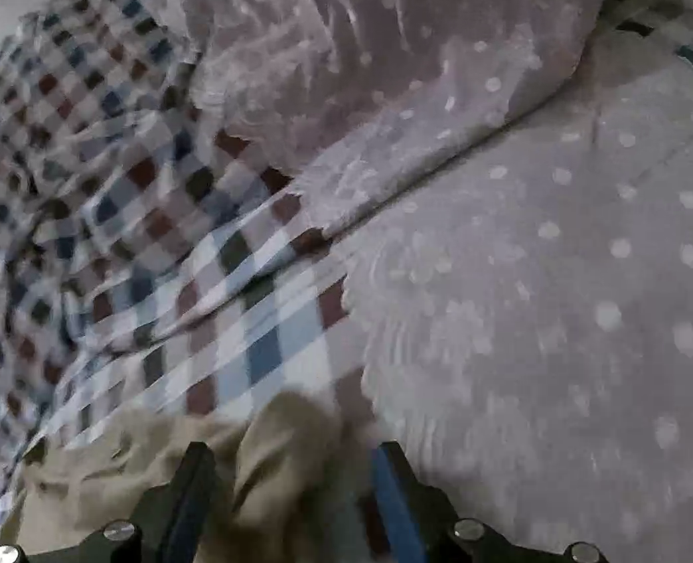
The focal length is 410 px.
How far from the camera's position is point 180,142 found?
0.932 ft

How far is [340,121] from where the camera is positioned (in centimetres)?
25.6

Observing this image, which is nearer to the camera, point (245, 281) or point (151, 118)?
point (245, 281)

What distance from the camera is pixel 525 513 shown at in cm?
9.7

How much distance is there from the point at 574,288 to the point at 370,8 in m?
0.199

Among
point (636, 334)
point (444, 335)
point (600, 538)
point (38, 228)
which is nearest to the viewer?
point (600, 538)

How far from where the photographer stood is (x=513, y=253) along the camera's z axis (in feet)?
0.485

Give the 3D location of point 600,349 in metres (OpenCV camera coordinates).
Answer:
(0.082, 0.018, 0.112)

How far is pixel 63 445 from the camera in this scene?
0.275 m

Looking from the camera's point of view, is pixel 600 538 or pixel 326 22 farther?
pixel 326 22

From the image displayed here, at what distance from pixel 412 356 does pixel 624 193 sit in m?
0.112

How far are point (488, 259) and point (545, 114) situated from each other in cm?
9.5

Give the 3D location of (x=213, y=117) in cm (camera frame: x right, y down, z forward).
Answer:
(-9.3, -12.4, 27.5)

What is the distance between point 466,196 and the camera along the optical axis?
17.6 cm

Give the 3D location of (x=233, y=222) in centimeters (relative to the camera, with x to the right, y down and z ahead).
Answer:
(-7.6, -4.2, 27.4)

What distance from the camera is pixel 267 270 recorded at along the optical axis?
228 millimetres

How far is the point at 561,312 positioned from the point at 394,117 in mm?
157

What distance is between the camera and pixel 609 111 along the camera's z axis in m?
0.160

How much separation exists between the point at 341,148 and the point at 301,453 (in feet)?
0.604

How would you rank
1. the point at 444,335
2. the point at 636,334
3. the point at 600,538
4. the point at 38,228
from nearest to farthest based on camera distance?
the point at 600,538
the point at 636,334
the point at 444,335
the point at 38,228

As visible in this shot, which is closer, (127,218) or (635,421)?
(635,421)

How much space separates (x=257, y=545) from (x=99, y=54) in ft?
1.657

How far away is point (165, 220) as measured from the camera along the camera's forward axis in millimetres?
289
